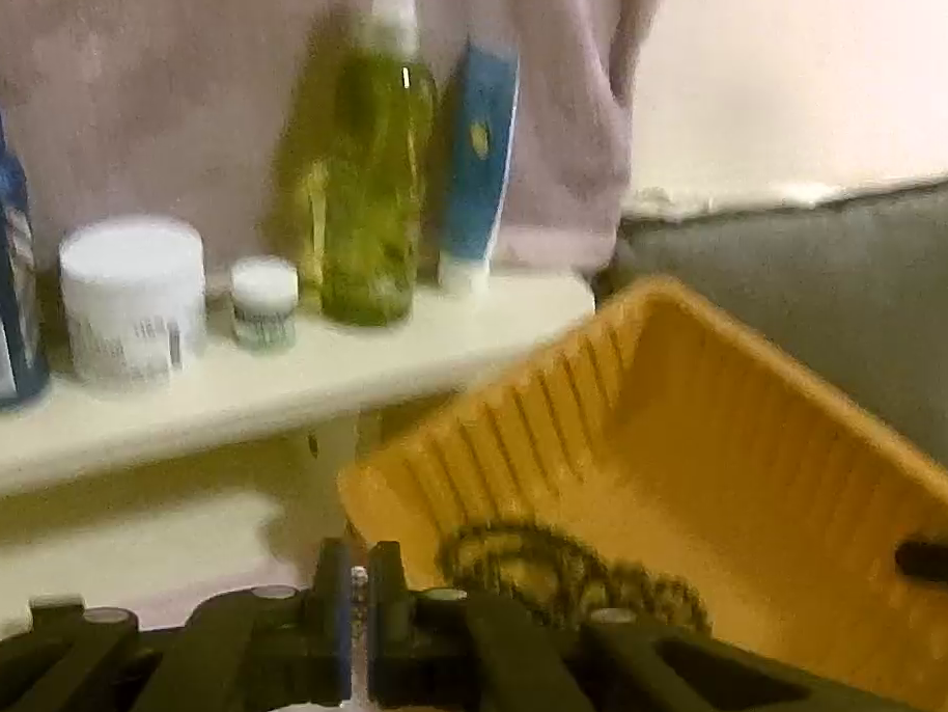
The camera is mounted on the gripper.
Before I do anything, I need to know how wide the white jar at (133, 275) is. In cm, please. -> About 6.0cm
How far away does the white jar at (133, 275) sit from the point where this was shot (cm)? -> About 30.3cm
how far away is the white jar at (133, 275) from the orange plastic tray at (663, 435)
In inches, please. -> About 11.3in
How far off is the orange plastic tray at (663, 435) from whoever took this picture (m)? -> About 0.406m
